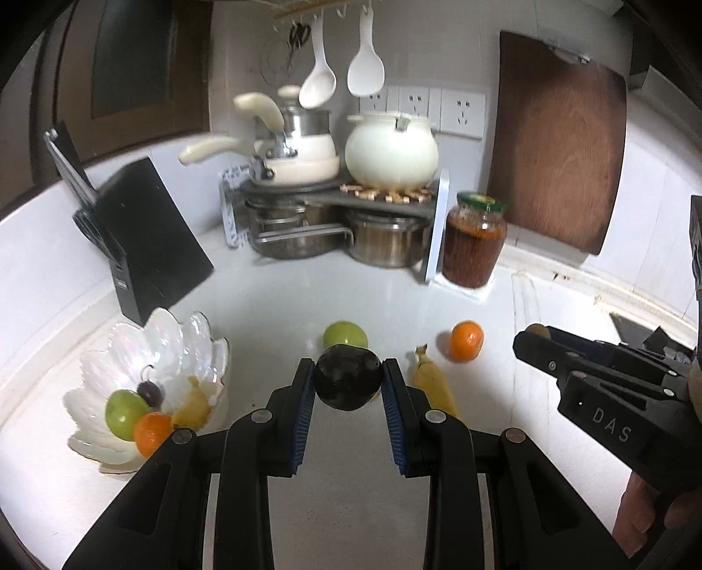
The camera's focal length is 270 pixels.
Depth comparison between the black knife block seen at (145, 237) and the dark plum seen at (348, 377): which is farther? Reply in plain English.
My answer is the black knife block.
Depth comparison between the wooden board seen at (557, 162) and the green apple seen at (345, 335): which is farther? Reply in plain English.
My answer is the wooden board.
Depth comparison between the banana seen at (435, 388) and the white kettle-shaped pot seen at (391, 151): which is farther? Reply in plain English.
My answer is the white kettle-shaped pot.
Depth comparison between pixel (163, 157) and the shell-shaped white bowl seen at (132, 338): which is farther? Reply in plain English.
My answer is pixel (163, 157).
Depth comparison between pixel (209, 311) and pixel (174, 386): which is farther? Reply in plain English.
My answer is pixel (209, 311).
Depth comparison between pixel (466, 359) and pixel (159, 143): which is farther? Reply in plain English.
My answer is pixel (159, 143).
Give me the depth of pixel (471, 97). Reply in plain English.
I'd estimate 35.4 centimetres.
